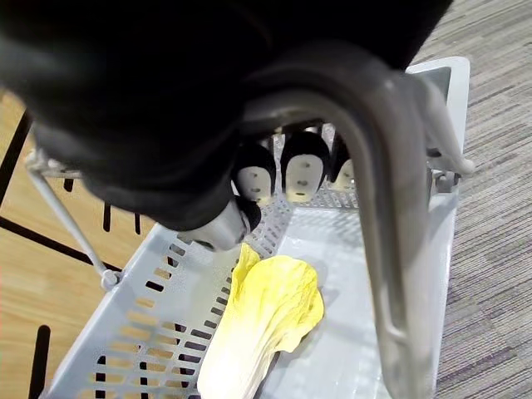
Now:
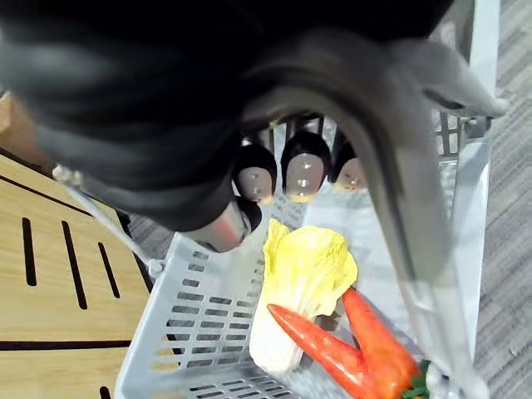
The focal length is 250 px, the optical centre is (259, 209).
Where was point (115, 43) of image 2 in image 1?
on the gripper
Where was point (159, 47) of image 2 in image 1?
on the gripper
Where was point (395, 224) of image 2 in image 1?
on the gripper
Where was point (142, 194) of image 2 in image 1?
on the gripper
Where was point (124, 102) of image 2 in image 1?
on the gripper
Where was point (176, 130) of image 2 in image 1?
on the gripper
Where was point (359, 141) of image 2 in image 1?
on the gripper
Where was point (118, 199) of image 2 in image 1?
on the gripper
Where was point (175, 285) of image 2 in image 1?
hidden
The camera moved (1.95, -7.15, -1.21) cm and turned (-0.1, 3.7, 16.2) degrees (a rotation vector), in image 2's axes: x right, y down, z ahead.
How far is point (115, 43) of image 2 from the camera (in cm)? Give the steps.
Match in image 1: it moves with the camera, so can't triangulate
Estimated depth ~ 4.1 cm
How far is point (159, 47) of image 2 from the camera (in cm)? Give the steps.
Match in image 1: it moves with the camera, so can't triangulate
Estimated depth ~ 4.3 cm
